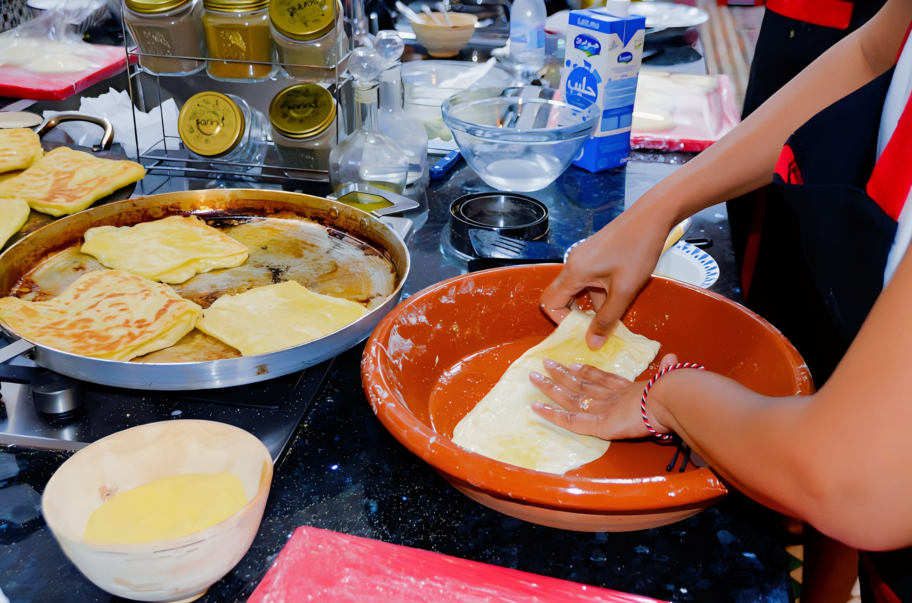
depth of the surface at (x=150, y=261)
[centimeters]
The camera sees the surface at (x=150, y=261) at a depth of 94.5 centimeters.
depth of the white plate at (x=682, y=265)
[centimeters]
The camera sees the white plate at (x=682, y=265) at a depth of 94.9 centimeters.
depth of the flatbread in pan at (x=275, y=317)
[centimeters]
The camera sees the flatbread in pan at (x=275, y=317) at a depth of 84.6 centimeters.
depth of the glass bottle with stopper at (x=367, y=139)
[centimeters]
The camera sees the glass bottle with stopper at (x=367, y=139) at a depth of 110.0 centimeters.
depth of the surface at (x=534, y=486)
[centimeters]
The camera sees the surface at (x=534, y=486) at a depth of 59.9 centimeters.
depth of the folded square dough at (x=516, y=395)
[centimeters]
The camera sees the folded square dough at (x=516, y=395) at a depth of 75.2 centimeters.
